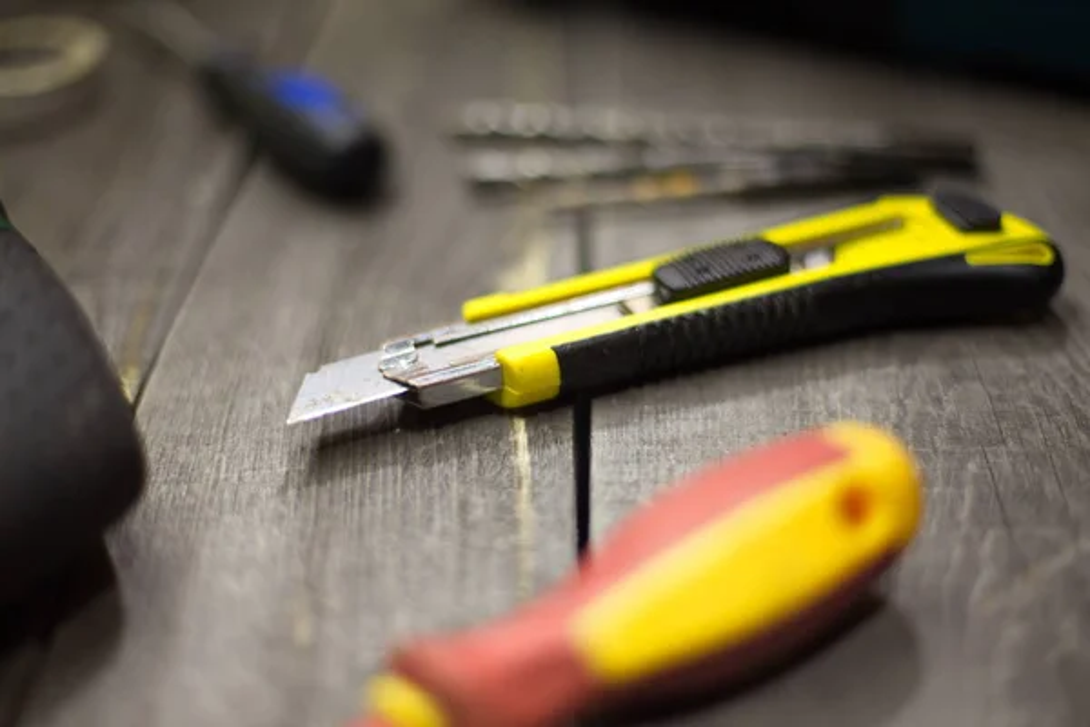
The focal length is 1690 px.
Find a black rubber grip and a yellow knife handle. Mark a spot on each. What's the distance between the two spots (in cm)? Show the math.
Black rubber grip: at (807, 317), depth ≈ 35.8 cm
Yellow knife handle: at (787, 298), depth ≈ 35.5 cm
Offset in the image plane ≈ 0.6 cm
Depth offset = 35.8 - 35.5 = 0.3 cm
Straight-line distance = √(offset in the image plane² + depth offset²) = √(0.6² + 0.3²) = 0.7 cm
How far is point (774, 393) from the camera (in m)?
0.36
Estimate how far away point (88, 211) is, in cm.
43.6
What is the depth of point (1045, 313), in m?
0.38
